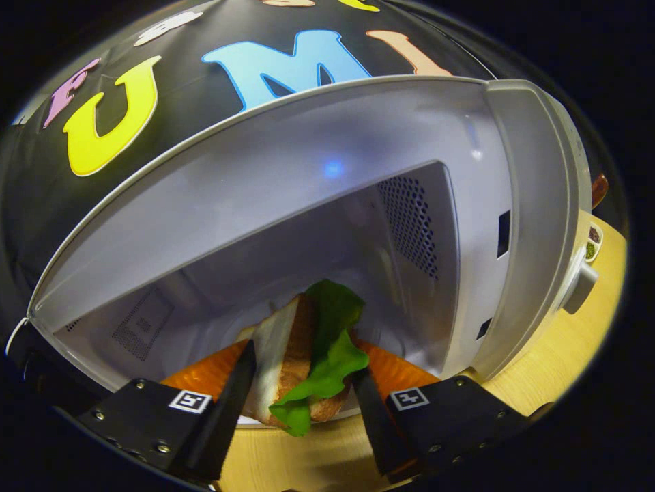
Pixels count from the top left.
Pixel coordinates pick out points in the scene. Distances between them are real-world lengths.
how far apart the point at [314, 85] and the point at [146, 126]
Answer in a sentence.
Measured in 3D, the distance from the point at [314, 85] to the point at [146, 126] is 13.6 inches.
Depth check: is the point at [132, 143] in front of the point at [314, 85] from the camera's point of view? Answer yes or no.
yes
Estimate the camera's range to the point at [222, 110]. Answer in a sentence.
Relative to the camera, the point at [222, 110] sits at a depth of 11.7 inches.
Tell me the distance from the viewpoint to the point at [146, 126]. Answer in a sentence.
The camera is separated from the point at [146, 126] by 9.5 inches.
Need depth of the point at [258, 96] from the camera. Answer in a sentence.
The distance from the camera to the point at [258, 96] is 12.1 inches.
